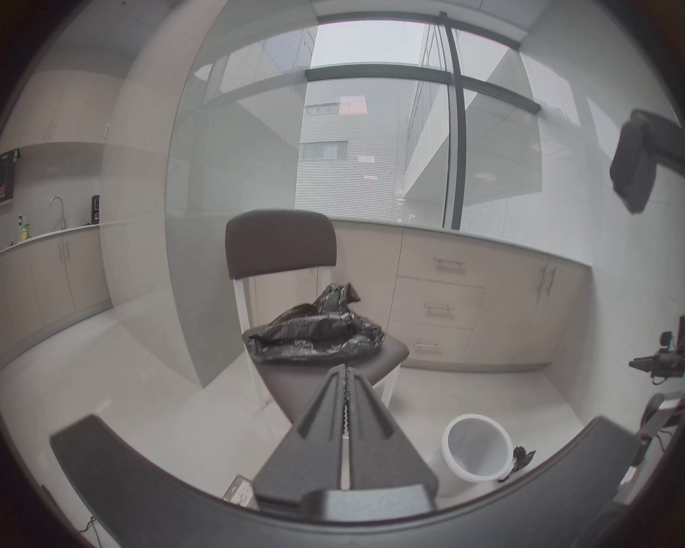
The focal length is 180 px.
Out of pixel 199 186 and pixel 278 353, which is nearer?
pixel 278 353

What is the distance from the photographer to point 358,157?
4.240 feet

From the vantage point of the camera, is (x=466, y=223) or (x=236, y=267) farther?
(x=466, y=223)

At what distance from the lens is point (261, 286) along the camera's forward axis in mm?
977

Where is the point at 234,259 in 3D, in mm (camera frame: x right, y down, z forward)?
(-293, -39, 462)

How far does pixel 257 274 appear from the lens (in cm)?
52.3

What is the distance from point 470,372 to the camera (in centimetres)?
91.9

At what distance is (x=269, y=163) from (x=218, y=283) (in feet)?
2.447

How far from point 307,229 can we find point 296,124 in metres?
1.136

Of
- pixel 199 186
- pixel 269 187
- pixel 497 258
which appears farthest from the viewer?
pixel 269 187

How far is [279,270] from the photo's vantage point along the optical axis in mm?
565

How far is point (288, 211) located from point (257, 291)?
23.93 inches

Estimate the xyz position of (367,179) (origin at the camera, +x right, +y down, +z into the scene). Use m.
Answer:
(0.198, -0.720, 1.317)

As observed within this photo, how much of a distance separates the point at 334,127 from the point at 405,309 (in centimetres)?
148.8

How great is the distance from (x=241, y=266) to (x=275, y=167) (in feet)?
2.859

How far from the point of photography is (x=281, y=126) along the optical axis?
0.977 metres

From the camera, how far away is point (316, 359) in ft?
1.267

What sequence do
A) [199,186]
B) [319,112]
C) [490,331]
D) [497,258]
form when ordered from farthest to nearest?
[319,112], [490,331], [497,258], [199,186]

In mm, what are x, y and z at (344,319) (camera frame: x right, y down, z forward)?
(7, 122, 486)

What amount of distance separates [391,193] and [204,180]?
1198 millimetres

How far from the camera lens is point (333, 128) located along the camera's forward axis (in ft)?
4.218

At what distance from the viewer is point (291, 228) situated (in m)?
0.570
